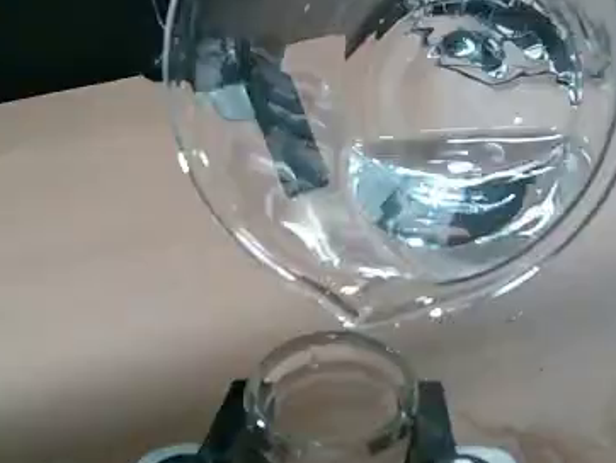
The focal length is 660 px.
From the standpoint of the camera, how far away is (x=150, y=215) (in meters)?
0.66

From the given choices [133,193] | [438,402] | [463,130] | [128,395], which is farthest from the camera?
[133,193]

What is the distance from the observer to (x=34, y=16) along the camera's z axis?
117.5cm

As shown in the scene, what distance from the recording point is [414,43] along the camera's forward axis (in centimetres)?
20.5

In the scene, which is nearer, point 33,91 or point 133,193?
point 133,193

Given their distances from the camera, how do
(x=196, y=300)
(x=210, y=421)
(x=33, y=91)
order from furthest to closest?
1. (x=33, y=91)
2. (x=196, y=300)
3. (x=210, y=421)

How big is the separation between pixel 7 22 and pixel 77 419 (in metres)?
0.98

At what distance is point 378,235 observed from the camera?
15.6cm

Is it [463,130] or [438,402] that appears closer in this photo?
[438,402]

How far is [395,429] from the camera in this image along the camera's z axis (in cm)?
13.9

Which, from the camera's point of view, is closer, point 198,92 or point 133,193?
point 198,92

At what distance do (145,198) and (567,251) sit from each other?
430mm

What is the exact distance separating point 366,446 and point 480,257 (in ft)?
0.16

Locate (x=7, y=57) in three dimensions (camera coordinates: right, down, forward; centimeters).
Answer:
(-52.6, -30.9, 119.6)

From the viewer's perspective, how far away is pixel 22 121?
109.0cm

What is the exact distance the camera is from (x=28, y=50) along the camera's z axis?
1198 millimetres

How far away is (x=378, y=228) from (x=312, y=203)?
0.75 inches

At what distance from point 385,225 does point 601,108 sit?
0.07 meters

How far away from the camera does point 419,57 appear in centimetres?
19.9

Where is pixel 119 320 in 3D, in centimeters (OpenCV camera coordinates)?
(-13.5, 6.4, 49.9)

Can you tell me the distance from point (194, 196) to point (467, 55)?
0.53 metres

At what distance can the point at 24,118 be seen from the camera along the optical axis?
1.11 metres

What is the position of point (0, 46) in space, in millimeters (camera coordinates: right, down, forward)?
(-535, -325, 1188)
